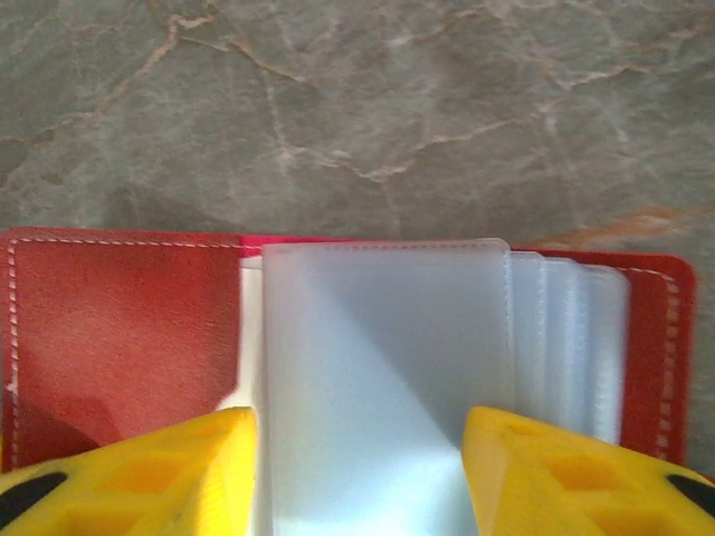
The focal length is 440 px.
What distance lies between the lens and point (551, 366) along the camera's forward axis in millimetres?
86

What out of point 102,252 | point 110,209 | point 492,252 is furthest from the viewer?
point 110,209

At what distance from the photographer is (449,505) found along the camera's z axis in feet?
0.308

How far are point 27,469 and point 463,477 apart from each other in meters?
0.104

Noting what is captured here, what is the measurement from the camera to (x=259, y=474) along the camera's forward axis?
101mm

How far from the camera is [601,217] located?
0.296ft

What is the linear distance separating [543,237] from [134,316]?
99 millimetres

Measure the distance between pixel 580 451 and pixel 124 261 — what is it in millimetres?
107

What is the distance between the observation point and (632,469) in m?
0.065

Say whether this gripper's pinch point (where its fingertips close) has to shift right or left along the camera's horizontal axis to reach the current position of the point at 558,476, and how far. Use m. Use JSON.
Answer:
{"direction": "right", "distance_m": 0.032}

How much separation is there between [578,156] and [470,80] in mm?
29

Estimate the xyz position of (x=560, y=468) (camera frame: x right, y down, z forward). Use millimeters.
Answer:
(33, 34, 71)

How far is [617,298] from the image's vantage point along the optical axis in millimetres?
84

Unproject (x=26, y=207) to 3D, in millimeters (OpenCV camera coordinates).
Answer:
(-110, -19, 142)

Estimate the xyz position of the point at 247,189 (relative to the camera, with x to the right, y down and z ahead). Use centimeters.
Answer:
(-3.1, -2.0, 11.6)

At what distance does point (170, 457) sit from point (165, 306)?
0.157ft

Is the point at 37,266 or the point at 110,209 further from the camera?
the point at 110,209

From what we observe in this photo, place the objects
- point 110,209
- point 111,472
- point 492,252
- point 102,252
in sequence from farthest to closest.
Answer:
point 110,209, point 102,252, point 492,252, point 111,472

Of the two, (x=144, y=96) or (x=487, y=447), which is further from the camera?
(x=144, y=96)

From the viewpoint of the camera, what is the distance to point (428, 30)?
0.101 m

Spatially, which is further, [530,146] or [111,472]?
[530,146]

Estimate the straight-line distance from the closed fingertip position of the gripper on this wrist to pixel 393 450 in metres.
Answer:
0.008

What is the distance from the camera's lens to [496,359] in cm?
8.9

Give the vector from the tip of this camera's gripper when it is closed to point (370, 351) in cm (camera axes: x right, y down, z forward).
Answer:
(0.1, -1.7, -0.1)

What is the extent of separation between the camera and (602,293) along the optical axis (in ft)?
0.276

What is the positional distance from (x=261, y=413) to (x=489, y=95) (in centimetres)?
9.0

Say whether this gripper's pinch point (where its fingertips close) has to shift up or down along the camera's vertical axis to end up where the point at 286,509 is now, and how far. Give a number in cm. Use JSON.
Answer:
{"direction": "down", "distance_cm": 2.1}
